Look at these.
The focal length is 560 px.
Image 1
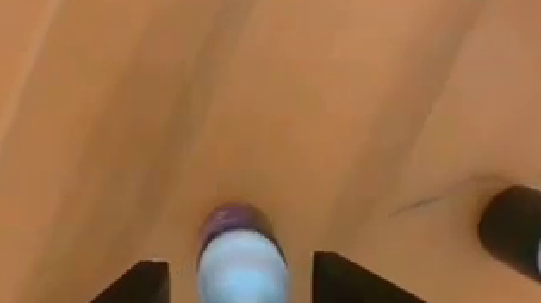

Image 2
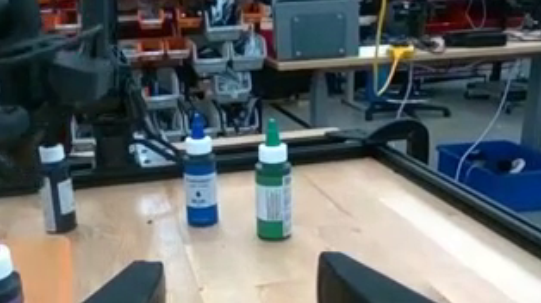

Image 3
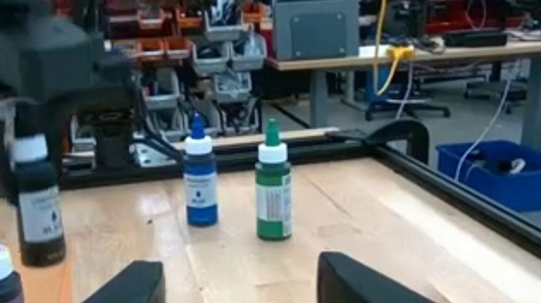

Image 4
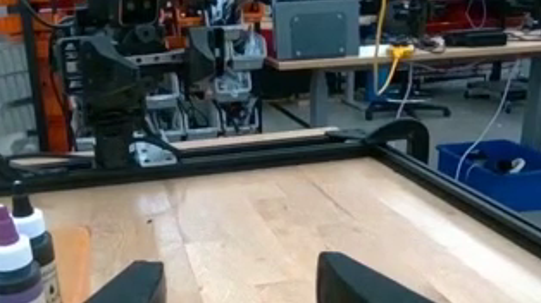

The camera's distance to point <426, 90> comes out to 188 inches.
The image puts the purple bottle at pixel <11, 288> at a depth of 13 inches.
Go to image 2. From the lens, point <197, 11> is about 87 inches away.
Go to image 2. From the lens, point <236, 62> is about 87 inches away.
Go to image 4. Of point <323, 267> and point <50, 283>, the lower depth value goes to point <323, 267>.
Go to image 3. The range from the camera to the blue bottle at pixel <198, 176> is 22 inches.
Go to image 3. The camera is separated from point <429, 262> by 20 inches.
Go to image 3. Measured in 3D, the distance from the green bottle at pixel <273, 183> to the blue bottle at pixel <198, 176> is 3 inches.
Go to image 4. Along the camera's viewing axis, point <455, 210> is 25 inches out.
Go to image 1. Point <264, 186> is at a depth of 5 inches.
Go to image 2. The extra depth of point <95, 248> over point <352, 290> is 18 inches.
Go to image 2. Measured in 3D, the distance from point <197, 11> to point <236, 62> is 10 inches.
